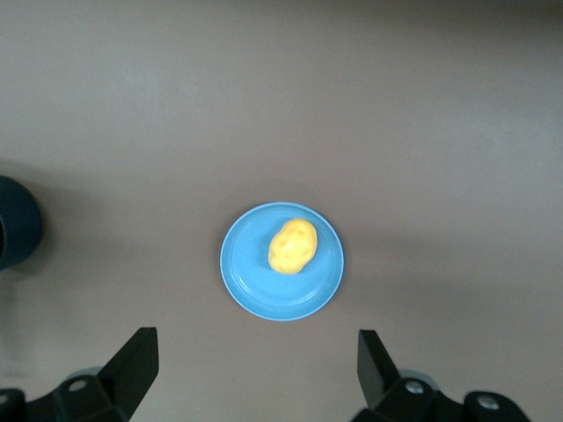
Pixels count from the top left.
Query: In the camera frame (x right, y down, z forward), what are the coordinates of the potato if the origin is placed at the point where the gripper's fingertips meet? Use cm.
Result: [2.5, -1.1, 34.9]
